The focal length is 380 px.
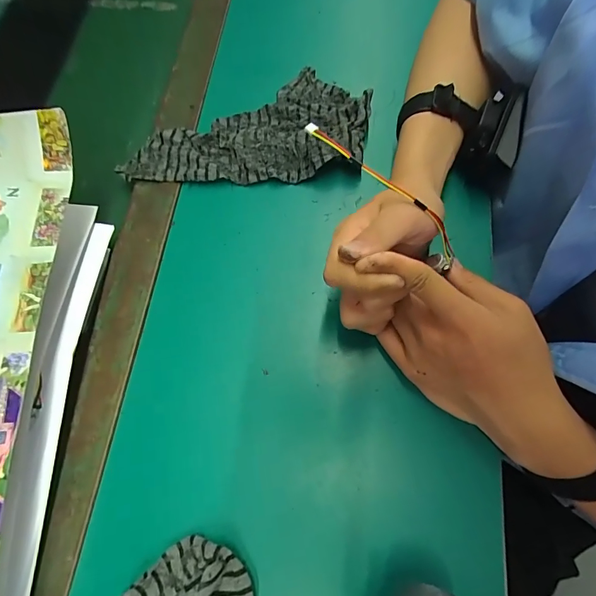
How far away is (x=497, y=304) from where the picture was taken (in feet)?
0.858

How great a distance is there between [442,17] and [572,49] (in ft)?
0.505

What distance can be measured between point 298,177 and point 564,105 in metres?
0.217

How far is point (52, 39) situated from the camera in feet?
1.886

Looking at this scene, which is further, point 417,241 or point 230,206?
point 230,206

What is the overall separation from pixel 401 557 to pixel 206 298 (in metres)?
0.253

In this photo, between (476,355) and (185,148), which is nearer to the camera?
(476,355)

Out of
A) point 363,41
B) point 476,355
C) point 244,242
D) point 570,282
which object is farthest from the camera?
point 363,41

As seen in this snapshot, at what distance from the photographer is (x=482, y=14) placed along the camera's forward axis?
1.021 ft

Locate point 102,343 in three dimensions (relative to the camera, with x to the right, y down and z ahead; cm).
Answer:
(-17.2, 4.0, 33.3)

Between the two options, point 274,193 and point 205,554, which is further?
point 274,193

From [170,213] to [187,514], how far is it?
0.265 m

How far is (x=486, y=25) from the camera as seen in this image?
31.5cm

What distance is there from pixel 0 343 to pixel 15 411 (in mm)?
50

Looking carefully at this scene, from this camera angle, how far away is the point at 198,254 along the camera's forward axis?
0.355 metres

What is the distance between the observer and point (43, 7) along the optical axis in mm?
529

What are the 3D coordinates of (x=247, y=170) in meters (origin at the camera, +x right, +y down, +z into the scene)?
(-0.051, -0.127, 0.379)

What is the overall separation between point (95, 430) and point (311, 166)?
0.989 ft

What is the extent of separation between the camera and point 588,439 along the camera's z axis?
243 mm

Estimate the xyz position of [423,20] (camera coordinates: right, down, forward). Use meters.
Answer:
(0.322, -0.709, 0.970)

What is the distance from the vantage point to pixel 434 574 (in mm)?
269

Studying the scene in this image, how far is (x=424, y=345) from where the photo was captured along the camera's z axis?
0.882ft

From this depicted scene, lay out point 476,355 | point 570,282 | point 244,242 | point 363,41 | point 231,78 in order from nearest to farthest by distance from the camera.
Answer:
1. point 476,355
2. point 570,282
3. point 244,242
4. point 231,78
5. point 363,41
